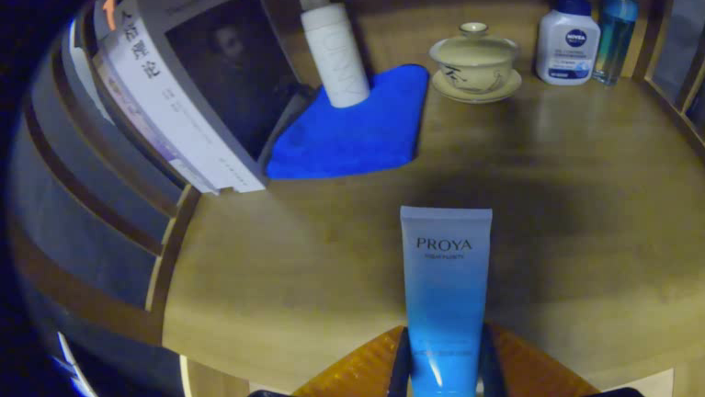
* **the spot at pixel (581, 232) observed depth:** 143 mm
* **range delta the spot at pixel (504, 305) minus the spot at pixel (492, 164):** -65 mm
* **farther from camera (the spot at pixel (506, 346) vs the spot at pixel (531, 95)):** The spot at pixel (531, 95)
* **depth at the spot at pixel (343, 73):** 275 mm
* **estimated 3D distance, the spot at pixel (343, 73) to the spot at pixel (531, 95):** 193 mm
